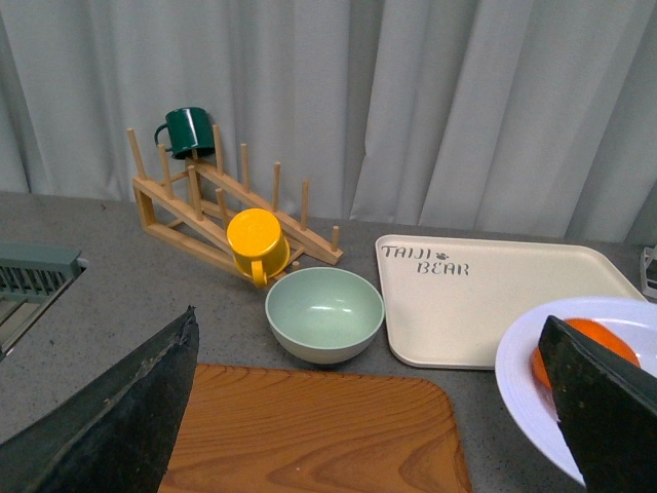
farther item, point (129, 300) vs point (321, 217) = point (321, 217)
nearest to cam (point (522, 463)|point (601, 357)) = point (601, 357)
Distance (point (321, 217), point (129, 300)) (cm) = 35
